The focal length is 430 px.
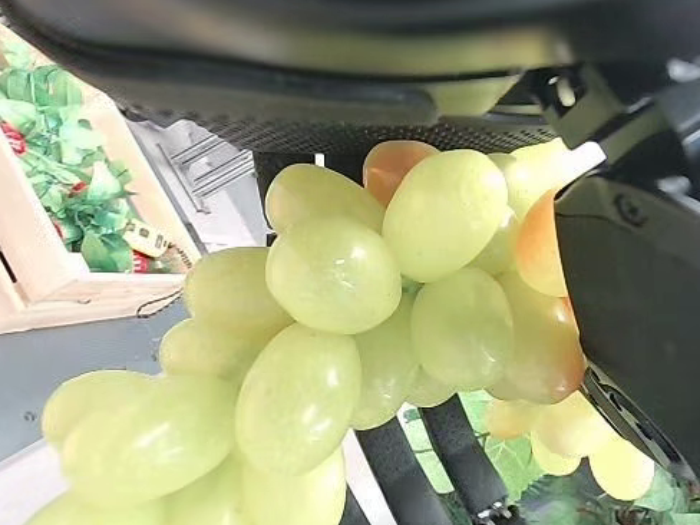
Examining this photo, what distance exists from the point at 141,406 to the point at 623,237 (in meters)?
0.084

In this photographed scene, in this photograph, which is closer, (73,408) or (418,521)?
(73,408)

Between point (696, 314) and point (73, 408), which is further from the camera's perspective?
point (73, 408)

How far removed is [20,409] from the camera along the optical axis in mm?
491

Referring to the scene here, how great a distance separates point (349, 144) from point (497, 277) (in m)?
0.045

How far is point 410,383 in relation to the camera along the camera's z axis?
96 millimetres

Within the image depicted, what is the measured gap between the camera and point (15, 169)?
1.617 ft

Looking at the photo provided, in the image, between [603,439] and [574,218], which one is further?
[603,439]

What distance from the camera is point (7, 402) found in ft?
1.580

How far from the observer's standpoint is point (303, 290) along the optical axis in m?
0.081

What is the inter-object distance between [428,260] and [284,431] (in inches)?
1.67

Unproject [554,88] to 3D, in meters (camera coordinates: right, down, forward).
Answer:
(0.028, -0.024, 0.060)

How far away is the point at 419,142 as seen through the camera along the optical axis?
3.88 inches

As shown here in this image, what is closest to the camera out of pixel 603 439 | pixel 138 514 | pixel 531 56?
pixel 531 56

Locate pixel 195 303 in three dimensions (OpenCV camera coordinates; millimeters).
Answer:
(-34, 9, 99)

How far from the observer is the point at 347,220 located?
3.47 inches

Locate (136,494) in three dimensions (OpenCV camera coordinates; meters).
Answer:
(-0.037, 0.041, 0.077)

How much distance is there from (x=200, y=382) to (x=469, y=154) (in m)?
0.070

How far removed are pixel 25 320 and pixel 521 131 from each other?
1.894 feet

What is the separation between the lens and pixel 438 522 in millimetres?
130

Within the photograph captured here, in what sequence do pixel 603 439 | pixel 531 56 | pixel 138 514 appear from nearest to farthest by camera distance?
pixel 531 56
pixel 138 514
pixel 603 439

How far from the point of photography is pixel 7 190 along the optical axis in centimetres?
49.1

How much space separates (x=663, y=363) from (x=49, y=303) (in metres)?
0.570
